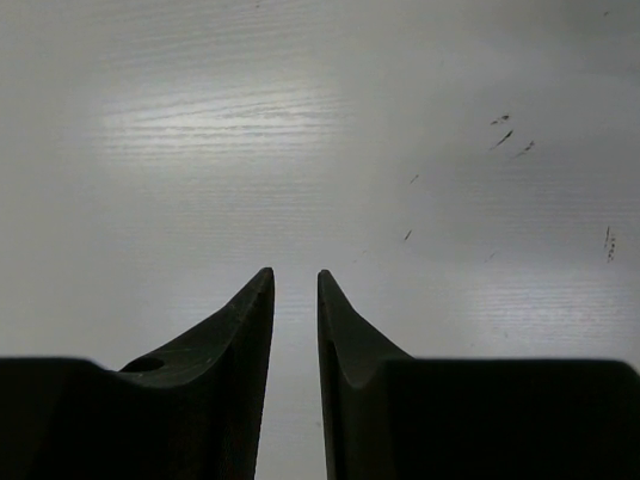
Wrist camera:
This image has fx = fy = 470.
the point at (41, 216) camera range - 33 centimetres
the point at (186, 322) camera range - 34 centimetres
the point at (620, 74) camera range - 25 centimetres
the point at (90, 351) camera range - 36 centimetres
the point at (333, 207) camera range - 30 centimetres
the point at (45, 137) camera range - 31 centimetres
